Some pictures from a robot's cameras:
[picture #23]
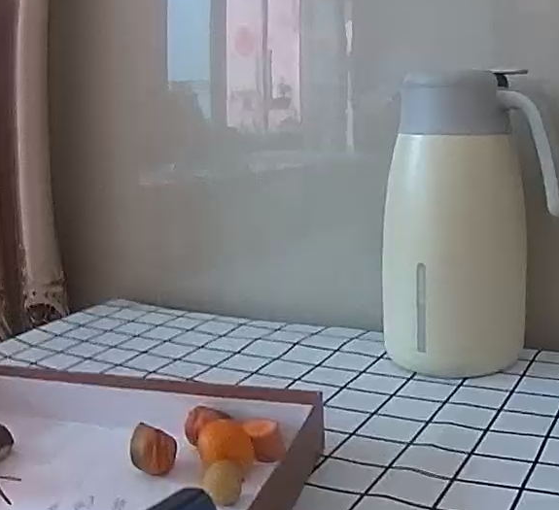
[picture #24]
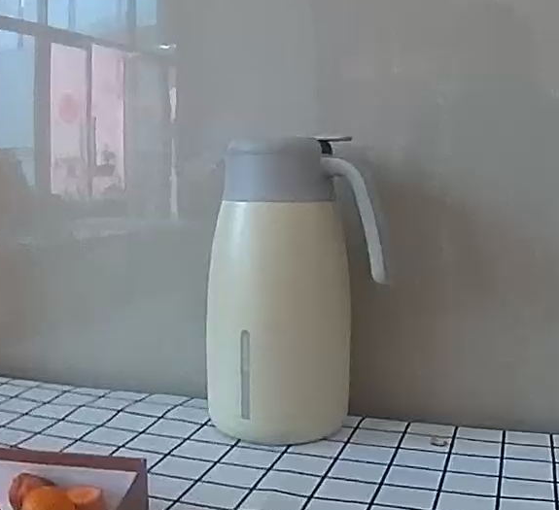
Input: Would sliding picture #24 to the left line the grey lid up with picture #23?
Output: No
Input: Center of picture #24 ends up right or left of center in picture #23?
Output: Right
